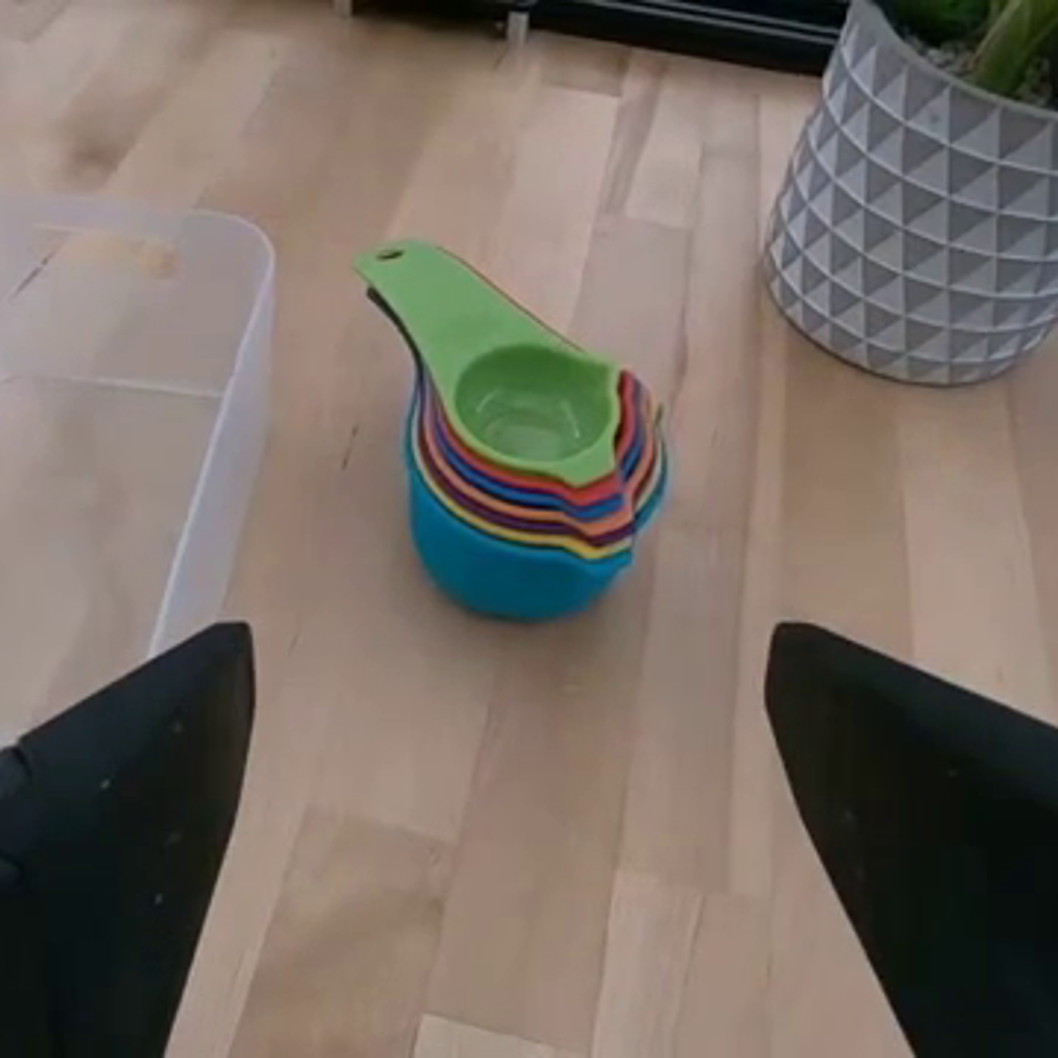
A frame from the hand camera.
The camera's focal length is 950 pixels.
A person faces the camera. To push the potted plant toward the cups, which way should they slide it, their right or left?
right

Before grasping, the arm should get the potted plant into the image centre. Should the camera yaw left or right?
right

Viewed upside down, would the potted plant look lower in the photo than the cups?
yes

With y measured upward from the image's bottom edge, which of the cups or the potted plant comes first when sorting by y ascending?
the cups

